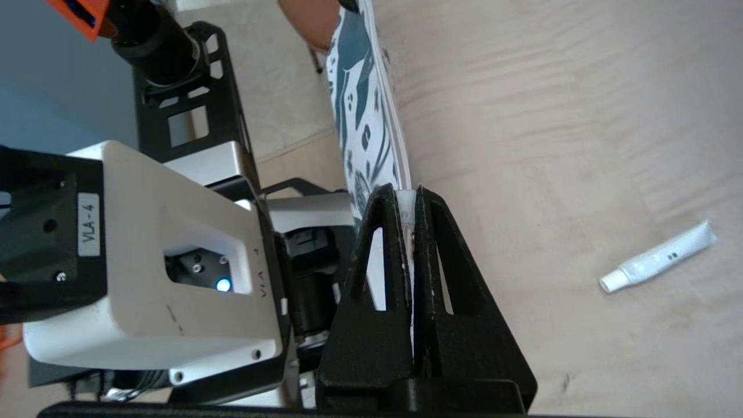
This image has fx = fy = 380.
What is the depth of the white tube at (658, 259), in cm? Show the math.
Real size: about 6.9 cm
Edges: (602, 288), (713, 231)
Size in pixels = sqrt((713 - 602)^2 + (288 - 231)^2) = 125 px
Distance from the camera = focal length * real size / size in pixels = 380 * 6.9 / 125 = 21.0 cm
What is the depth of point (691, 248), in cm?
21.3
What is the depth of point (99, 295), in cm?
21.4
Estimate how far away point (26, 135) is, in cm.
82.6
